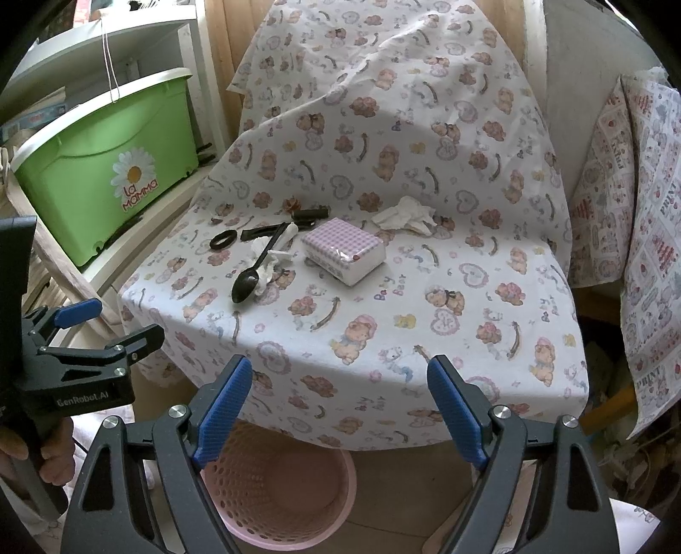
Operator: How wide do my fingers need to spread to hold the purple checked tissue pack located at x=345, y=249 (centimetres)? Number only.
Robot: 7.6
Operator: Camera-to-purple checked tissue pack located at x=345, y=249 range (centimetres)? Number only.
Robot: 24.1
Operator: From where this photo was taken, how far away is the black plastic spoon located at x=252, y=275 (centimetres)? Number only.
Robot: 24.4
